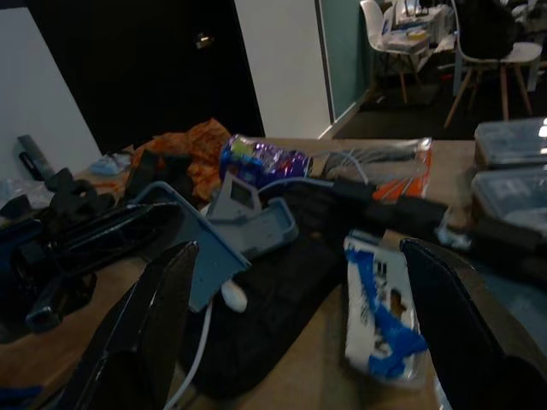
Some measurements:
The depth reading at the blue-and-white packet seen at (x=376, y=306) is 211 millimetres.
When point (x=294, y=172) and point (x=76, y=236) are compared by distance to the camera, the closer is point (x=76, y=236).
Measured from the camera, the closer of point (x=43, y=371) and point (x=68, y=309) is point (x=68, y=309).
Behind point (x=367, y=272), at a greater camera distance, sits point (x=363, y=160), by 153 millimetres.
